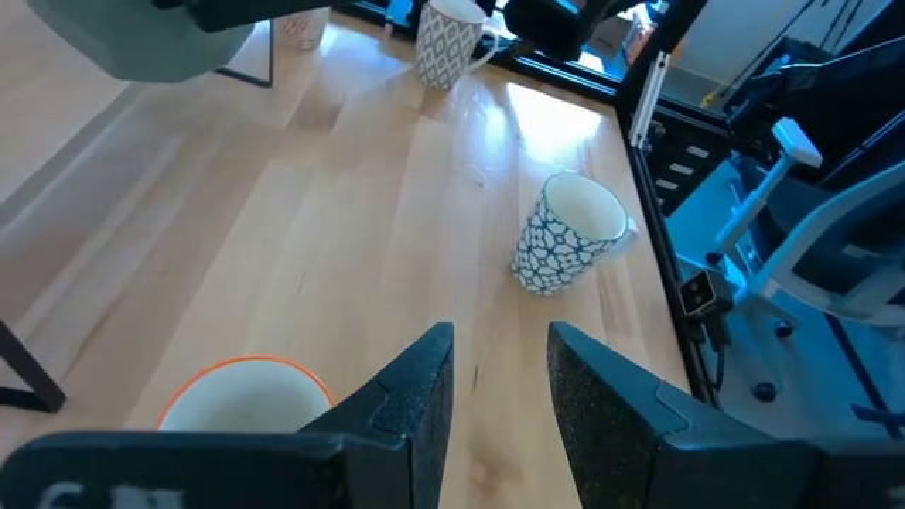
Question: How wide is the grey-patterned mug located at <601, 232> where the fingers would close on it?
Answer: About 4.5 inches.

